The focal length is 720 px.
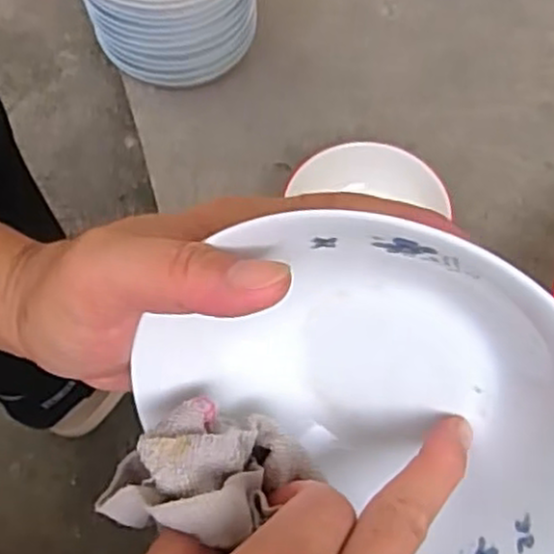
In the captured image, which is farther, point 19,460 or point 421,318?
point 19,460

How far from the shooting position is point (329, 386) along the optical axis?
30.2 centimetres

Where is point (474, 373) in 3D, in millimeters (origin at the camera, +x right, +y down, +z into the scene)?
(77, 38, 270)

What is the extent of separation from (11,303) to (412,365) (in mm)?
153

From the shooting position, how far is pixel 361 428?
0.996 feet

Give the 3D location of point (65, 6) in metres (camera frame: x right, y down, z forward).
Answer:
(-0.306, -0.391, 1.143)

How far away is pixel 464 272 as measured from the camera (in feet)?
0.683

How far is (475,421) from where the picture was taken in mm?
278

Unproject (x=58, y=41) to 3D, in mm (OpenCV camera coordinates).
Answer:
(-307, -329, 1104)

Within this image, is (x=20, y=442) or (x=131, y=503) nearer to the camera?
(x=131, y=503)

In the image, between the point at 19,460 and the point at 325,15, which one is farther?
the point at 325,15

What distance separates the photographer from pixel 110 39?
2.862 ft

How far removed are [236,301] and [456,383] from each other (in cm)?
11.1

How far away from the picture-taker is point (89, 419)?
80.8 centimetres

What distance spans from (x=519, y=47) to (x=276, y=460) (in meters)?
0.848

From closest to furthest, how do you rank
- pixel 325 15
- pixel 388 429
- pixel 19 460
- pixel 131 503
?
pixel 131 503 < pixel 388 429 < pixel 19 460 < pixel 325 15

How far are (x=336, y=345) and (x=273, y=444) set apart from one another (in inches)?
1.88

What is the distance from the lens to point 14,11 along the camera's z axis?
1.195 meters

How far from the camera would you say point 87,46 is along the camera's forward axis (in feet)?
3.576

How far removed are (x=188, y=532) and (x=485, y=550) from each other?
11.6cm

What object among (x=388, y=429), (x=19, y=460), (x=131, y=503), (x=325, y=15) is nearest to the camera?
(x=131, y=503)

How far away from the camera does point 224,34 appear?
2.913 feet

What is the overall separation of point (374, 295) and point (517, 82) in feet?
2.583
